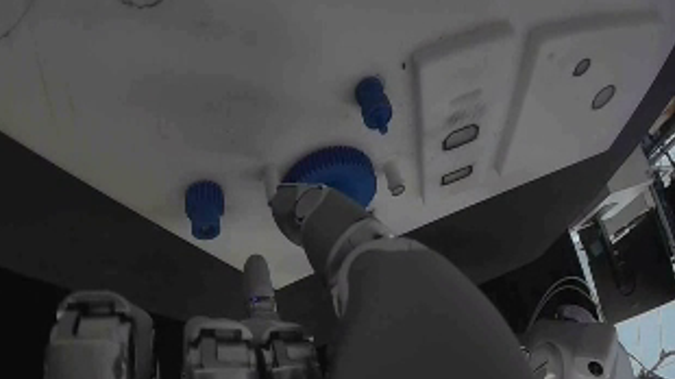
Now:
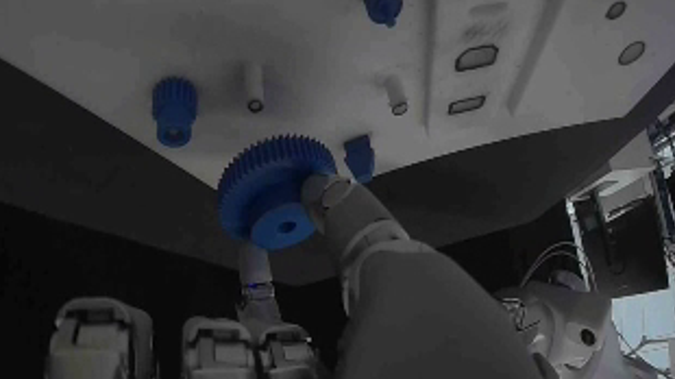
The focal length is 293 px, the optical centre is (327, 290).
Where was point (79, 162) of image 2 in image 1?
[116, 249]
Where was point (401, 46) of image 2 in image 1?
[395, 138]
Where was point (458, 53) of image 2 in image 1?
[444, 136]
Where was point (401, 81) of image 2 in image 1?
[397, 165]
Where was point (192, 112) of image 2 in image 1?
[221, 209]
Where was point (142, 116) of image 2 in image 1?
[177, 214]
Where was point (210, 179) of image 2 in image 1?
[237, 263]
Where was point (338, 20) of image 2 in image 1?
[340, 126]
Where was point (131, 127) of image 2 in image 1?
[169, 223]
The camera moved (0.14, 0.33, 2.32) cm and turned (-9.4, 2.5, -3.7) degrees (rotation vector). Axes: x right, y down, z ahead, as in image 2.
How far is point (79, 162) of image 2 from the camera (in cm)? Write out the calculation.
Match in image 1: (116, 249)
Lens distortion: too large to triangulate
Estimated depth ≈ 13.1 cm
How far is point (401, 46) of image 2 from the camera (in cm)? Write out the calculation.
Match in image 1: (395, 138)
Lens distortion: too large to triangulate
Estimated depth ≈ 12.1 cm
